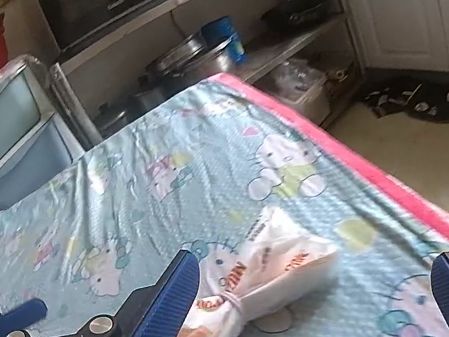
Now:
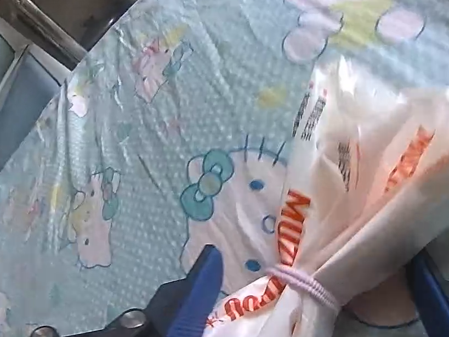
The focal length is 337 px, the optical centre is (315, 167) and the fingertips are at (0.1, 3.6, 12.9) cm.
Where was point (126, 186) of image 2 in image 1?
[137, 251]
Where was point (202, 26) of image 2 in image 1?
[201, 158]
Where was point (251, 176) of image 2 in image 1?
[217, 257]
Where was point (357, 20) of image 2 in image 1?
[291, 180]
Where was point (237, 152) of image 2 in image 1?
[211, 243]
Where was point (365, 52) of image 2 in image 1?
[289, 200]
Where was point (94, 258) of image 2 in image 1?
[104, 290]
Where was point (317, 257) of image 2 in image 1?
[243, 292]
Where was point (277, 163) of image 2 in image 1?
[232, 252]
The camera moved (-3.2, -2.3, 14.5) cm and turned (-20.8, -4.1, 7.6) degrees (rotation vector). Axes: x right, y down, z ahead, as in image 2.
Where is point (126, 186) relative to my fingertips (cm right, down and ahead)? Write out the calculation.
In image 1: (137, 251)
Lens distortion: too large to triangulate
Estimated depth ≈ 22.2 cm
Right of the camera ≈ -14.0 cm
Down from the camera ≈ 1.4 cm
From the fingertips = (right, down, depth) - fingertips = (-14.0, 1.4, 22.2) - (0.1, 3.6, 12.9) = (-14.1, -2.2, 9.3) cm
Between the fingers? no
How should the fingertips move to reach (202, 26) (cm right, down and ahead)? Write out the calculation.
In image 1: (201, 158)
Lens distortion: too large to triangulate
Estimated depth ≈ 27.0 cm
Right of the camera ≈ -10.1 cm
Down from the camera ≈ -12.6 cm
From the fingertips = (right, down, depth) - fingertips = (-10.1, -12.6, 27.0) - (0.1, 3.6, 12.9) = (-10.2, -16.2, 14.1) cm
Between the fingers? no
